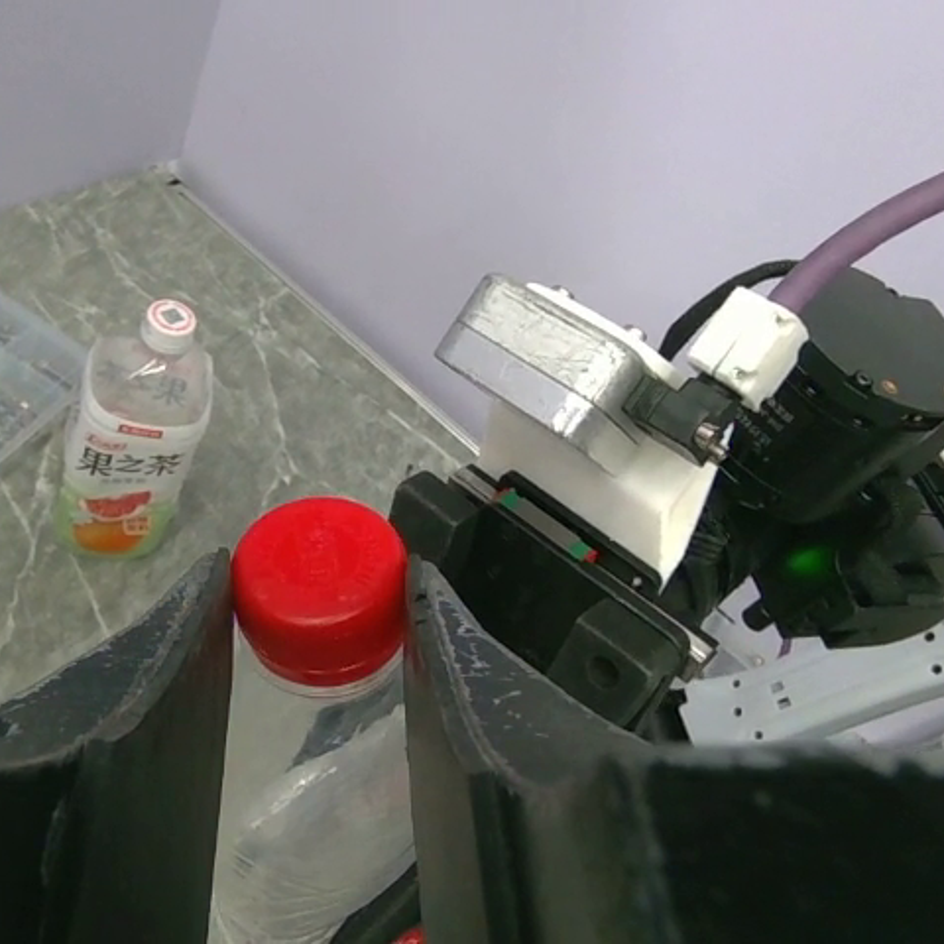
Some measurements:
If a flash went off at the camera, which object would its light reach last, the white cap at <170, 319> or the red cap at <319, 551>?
the white cap
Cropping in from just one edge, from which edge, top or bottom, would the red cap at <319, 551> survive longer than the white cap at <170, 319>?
top
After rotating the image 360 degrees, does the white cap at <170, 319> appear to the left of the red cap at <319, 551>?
yes
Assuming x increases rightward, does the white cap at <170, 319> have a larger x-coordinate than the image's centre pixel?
no
